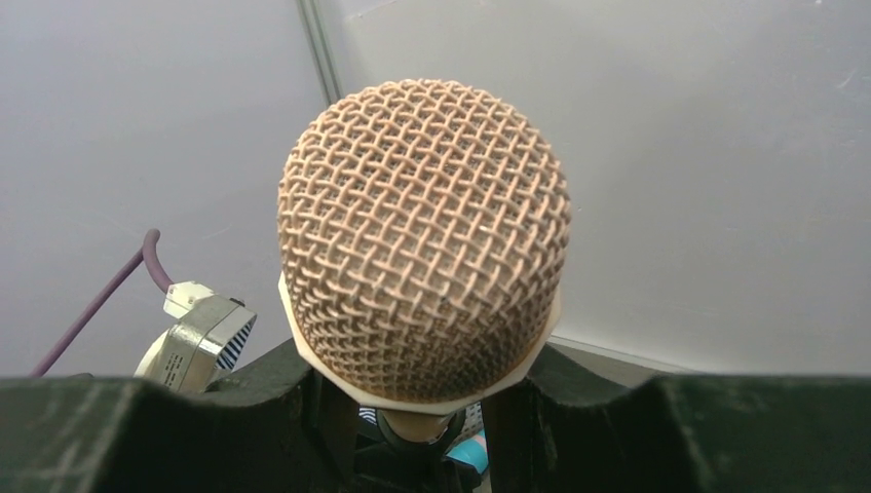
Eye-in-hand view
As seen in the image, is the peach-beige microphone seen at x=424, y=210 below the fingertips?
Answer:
No.
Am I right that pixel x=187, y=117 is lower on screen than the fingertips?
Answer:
No.
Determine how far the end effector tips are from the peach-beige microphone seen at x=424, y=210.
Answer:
Looks like 78 mm.
